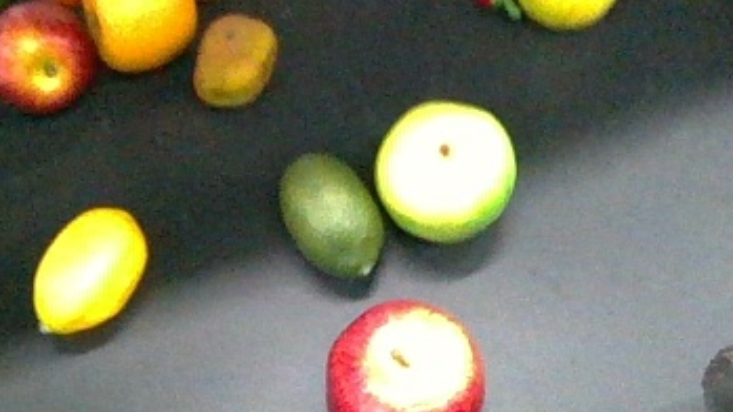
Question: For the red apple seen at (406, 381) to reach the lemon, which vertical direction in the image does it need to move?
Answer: up

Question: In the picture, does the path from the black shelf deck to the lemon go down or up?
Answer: down

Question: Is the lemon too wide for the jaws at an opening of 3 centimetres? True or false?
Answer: true

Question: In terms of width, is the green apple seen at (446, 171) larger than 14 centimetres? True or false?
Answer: false

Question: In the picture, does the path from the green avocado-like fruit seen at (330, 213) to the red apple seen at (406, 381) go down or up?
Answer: down

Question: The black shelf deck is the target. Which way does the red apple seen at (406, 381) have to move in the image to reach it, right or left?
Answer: right

